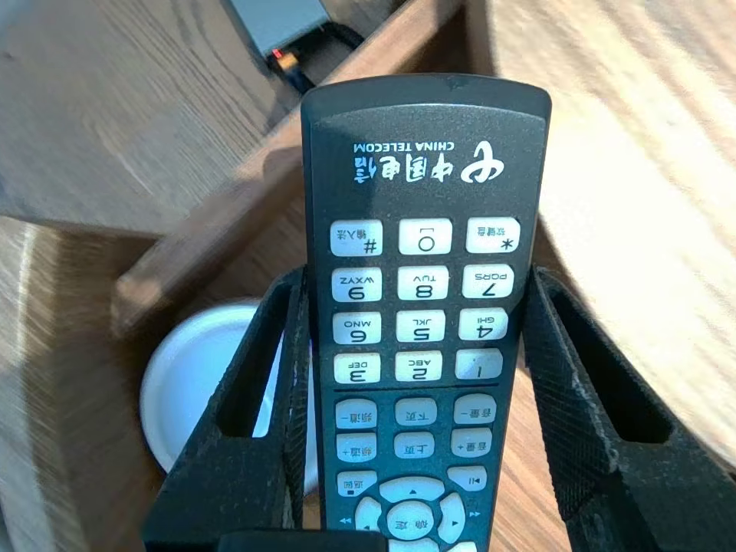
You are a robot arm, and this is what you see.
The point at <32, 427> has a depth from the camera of 13.2 cm.
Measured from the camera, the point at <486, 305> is 10.7 cm away.
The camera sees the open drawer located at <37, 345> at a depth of 13.2 cm.
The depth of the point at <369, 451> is 11.6 cm.
